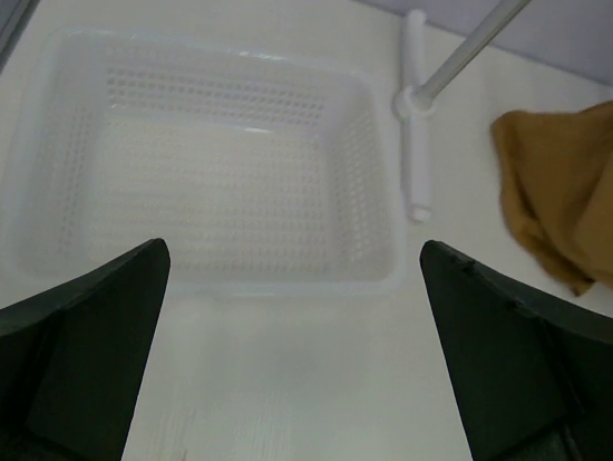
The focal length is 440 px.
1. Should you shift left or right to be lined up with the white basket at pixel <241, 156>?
left
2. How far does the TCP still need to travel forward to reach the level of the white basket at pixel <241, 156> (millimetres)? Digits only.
292
